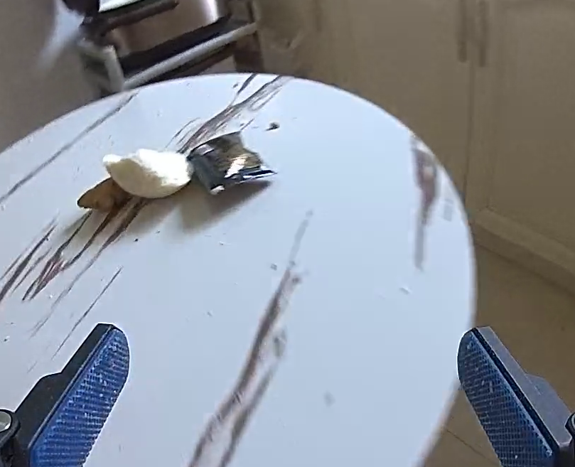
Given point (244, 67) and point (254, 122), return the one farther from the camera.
Point (244, 67).
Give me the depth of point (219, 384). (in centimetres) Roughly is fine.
20 cm.
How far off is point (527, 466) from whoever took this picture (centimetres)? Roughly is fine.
7 cm.
